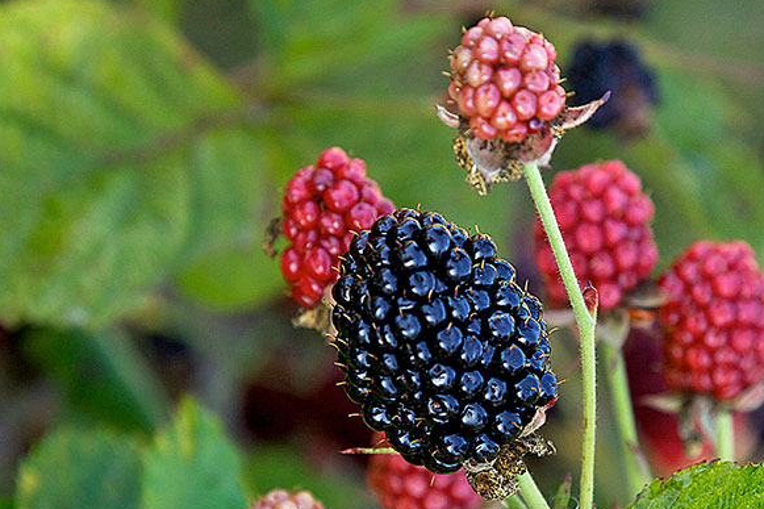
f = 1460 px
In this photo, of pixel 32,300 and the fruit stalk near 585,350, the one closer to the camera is the fruit stalk near 585,350.
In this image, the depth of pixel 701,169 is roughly 9.8 inches.
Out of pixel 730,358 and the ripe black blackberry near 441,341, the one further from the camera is pixel 730,358.
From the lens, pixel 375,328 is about 5.1 inches away.
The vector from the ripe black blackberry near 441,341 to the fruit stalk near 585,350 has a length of 0.5 inches.
